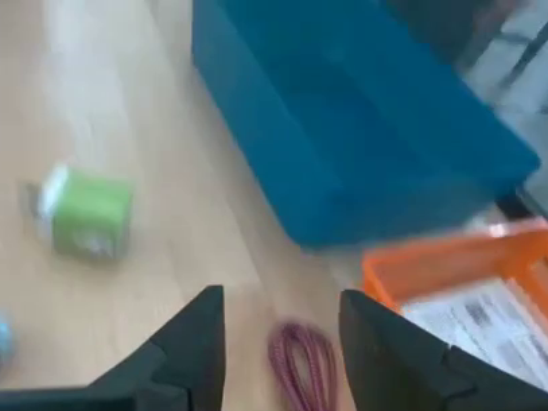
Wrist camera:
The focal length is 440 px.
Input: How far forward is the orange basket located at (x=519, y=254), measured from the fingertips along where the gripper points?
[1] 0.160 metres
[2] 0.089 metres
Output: [1] 0.160 metres
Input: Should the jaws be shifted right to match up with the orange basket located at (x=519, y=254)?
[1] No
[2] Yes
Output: [2] Yes
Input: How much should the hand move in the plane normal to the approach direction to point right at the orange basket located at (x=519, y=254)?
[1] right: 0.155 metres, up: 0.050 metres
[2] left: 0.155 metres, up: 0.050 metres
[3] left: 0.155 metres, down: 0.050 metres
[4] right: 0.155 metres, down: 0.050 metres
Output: [4] right: 0.155 metres, down: 0.050 metres
